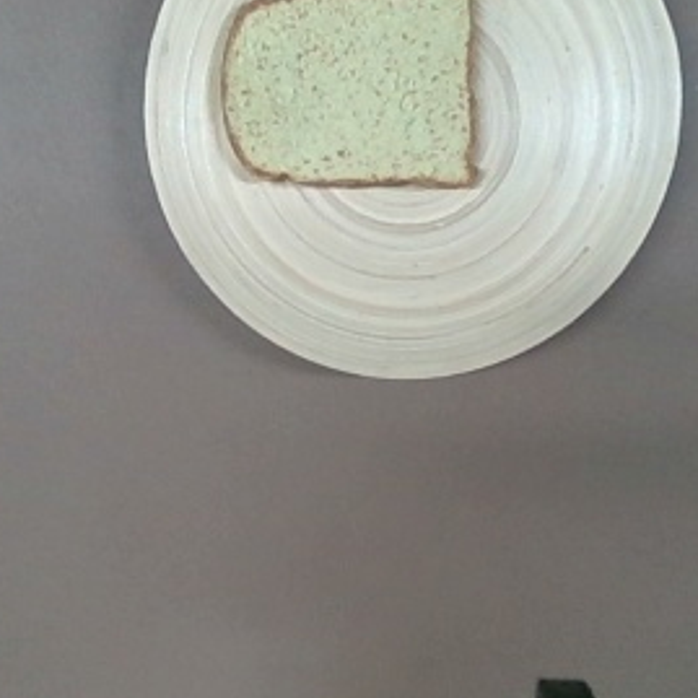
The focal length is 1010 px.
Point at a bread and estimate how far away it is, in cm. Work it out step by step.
Pixel: (354, 81)
Endpoints: (221, 81), (470, 81)
Size in the image = 470 − 221 = 249 px
Actual size ≈ 14.1 cm
Distance from the camera = focal length × actual size / size in the image = 1010 × 14.1 / 249 = 57.2 cm
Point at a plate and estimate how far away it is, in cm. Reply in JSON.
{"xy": [553, 190], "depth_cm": 58.6}
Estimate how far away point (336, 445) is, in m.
0.641
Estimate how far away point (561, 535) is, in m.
0.645
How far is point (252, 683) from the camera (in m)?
0.668
